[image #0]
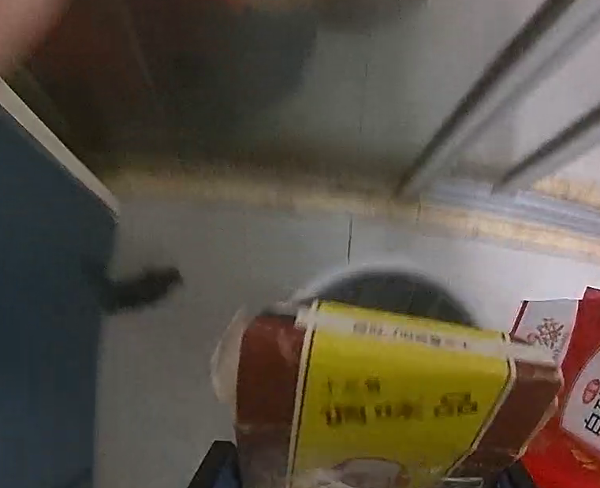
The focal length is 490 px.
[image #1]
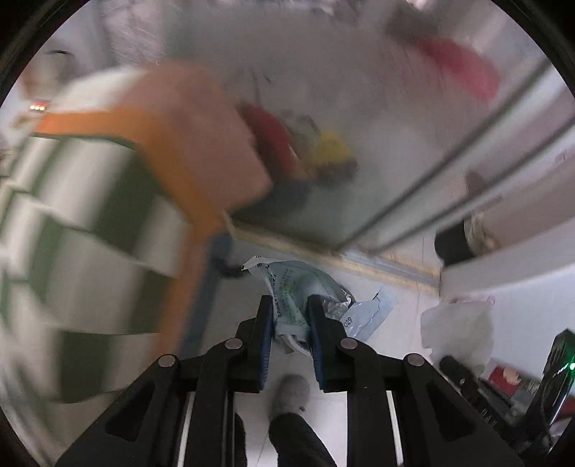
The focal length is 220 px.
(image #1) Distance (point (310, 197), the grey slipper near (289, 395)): 28.5 inches
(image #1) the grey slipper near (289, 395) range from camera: 27.7 inches
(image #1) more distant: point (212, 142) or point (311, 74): point (311, 74)
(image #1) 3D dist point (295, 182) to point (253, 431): 38.1 inches
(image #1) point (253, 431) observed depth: 26.2 inches
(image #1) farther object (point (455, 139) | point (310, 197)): point (310, 197)
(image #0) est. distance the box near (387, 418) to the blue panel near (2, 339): 15.3 inches
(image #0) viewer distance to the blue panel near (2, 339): 13.8 inches
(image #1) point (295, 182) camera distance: 23.0 inches
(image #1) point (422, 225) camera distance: 24.8 inches
